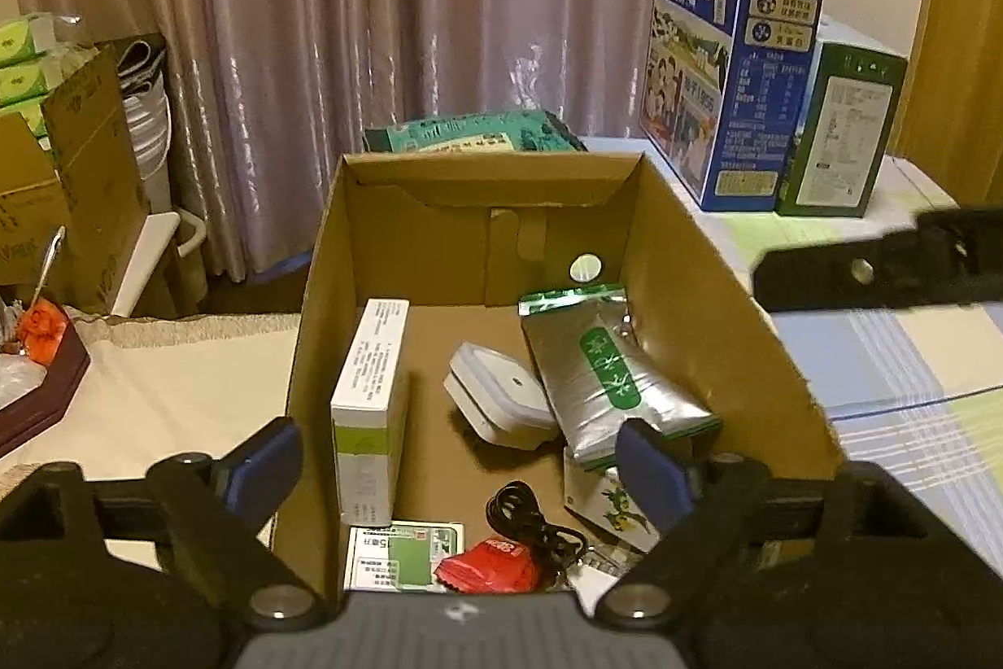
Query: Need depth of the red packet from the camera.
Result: 25.3 cm
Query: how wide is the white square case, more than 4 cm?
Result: yes
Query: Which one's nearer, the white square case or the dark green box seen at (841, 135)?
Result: the white square case
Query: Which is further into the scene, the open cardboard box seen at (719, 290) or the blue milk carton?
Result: the blue milk carton
